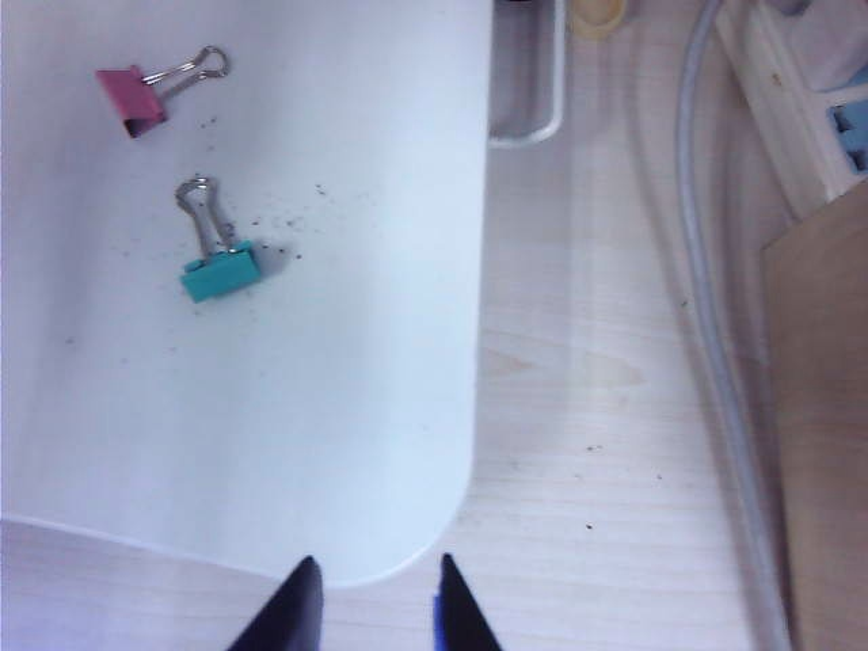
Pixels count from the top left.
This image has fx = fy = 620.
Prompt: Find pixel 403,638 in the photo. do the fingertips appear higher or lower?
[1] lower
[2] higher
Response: 2

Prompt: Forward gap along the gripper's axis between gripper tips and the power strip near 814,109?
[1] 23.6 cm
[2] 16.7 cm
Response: 1

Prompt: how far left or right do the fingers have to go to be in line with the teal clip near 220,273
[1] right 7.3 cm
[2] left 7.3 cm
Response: 2

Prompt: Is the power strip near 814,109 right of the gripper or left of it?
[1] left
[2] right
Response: 2

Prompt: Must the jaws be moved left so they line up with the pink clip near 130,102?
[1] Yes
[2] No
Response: 1

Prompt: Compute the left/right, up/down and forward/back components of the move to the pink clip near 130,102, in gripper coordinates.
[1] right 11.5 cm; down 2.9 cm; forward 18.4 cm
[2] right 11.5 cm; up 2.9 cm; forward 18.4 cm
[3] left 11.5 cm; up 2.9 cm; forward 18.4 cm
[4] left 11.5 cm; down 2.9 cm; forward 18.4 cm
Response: 3

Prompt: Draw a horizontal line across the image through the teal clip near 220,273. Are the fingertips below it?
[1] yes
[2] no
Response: 1

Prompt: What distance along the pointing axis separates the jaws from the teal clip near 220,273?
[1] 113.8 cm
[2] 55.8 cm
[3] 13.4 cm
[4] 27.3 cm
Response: 3

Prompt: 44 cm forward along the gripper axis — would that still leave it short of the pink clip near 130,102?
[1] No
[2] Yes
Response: 1

